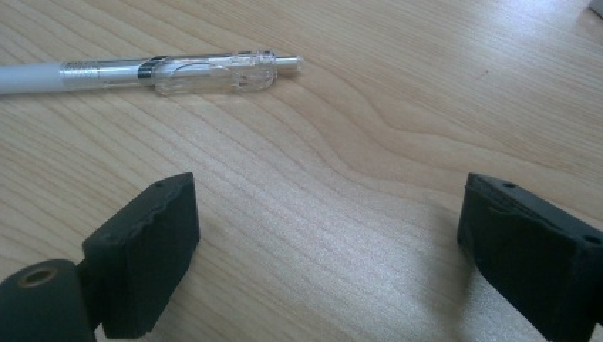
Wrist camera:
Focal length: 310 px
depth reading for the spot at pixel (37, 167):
0.115 metres
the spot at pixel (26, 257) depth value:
0.100 metres
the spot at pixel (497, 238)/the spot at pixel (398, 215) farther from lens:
The spot at pixel (398, 215)
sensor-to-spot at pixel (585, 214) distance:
0.105 metres
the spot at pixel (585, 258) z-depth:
0.055 metres
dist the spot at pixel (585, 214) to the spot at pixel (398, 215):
0.064 metres
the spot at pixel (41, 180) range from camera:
0.113 metres
